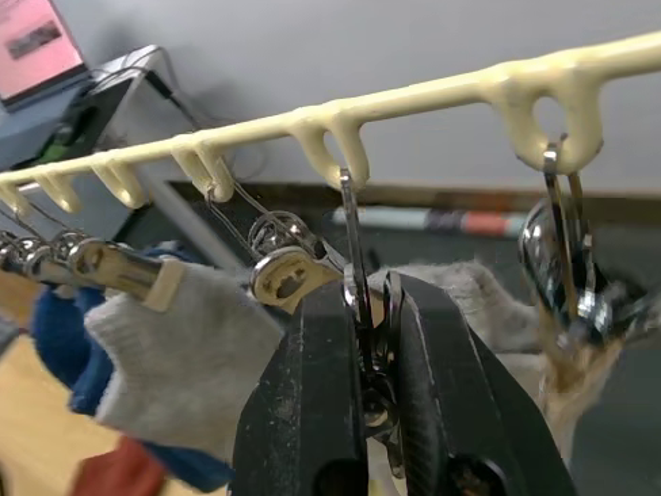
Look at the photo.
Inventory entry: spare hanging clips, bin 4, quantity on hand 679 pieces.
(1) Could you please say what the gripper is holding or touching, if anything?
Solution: The gripper's dark fingers are closed around a metal clip hanging from the bar.
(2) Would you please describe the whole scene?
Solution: A cream plastic bar with loops runs across the view, with metal clips hanging from it. Some of the clips hold fabric items, including grey and blue ones. Dark gripper fingers reach in from the bottom, and the background is a blurry room with a pale wall.
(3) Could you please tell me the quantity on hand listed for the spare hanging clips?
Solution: The listed quantity on hand is 679 pieces.
(4) Looking at this photo, what's the depth of the surface at (44, 49) in cm? Round it. Say it as you would aloud.
Solution: One hundred nineteen centimetres.
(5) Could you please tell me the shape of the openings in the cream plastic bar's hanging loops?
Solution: Rounded, like small ovals.
(6) Which sits closer to the camera, the surface at (348, 411) or the spot located at (19, 38), in this frame?
Solution: The surface at (348, 411).
